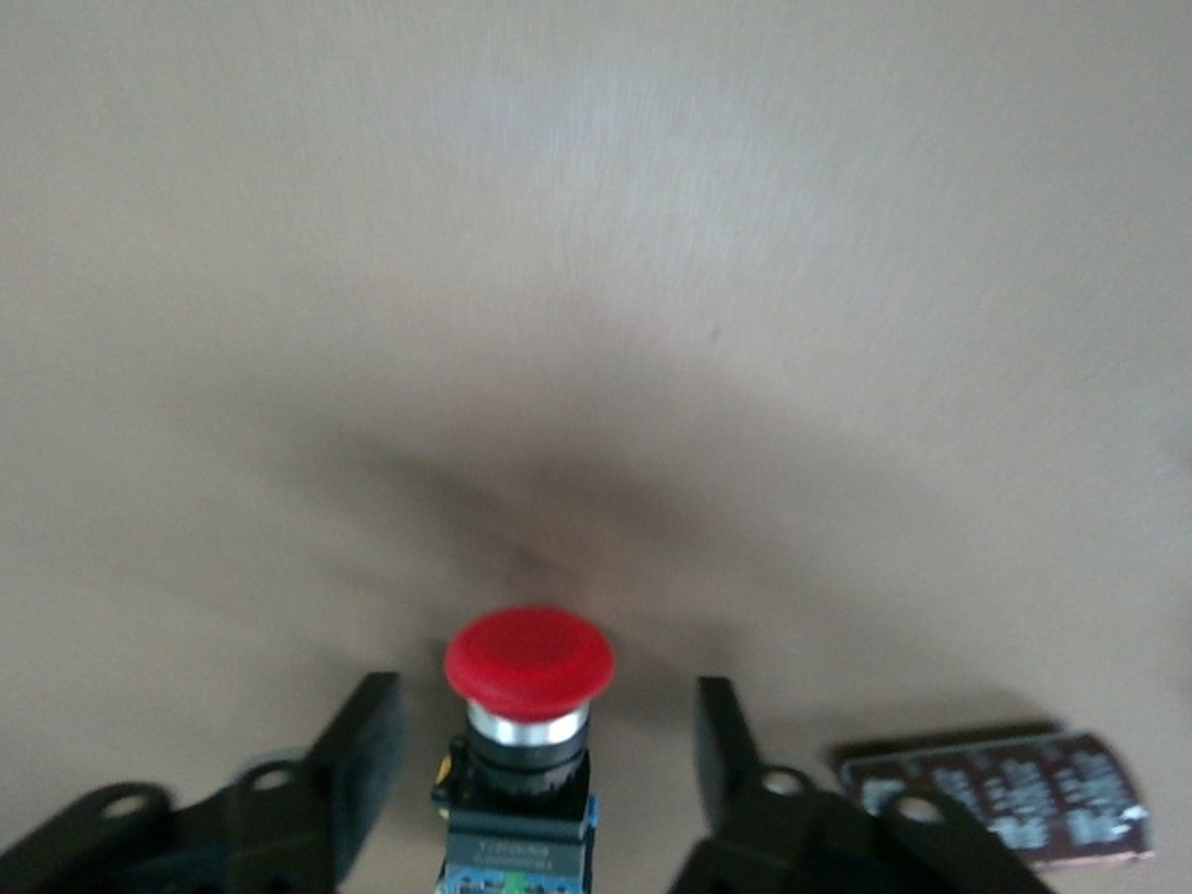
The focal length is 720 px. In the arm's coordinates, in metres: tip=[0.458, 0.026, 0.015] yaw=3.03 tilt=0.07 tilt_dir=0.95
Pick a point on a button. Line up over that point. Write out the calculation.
Button: pixel (531, 660)
Spot straight below the gripper: (553, 712)
Error right in the image ≈ -0.005 m
Error up in the image ≈ 0.015 m
Image right, in the arm's axes = (cos(yaw), sin(yaw)) = (cos(3.03), sin(3.03)) = (-0.994, 0.111)
Image up, in the arm's axes = (-sin(yaw), cos(yaw)) = (-0.111, -0.994)
Move = error right × image right + error up × image up = -0.005 × (-0.994, 0.111) + 0.015 × (-0.111, -0.994) = (0.003, -0.015) m
Goal = tip + move = (0.458, 0.026) + (0.003, -0.015) = (0.461, 0.011) m
Length of the move = √(0.003² + (-0.015)²) = 0.015 m
Lined up to begin with (within 0.02 m)? 0.015 < 0.02, so yes
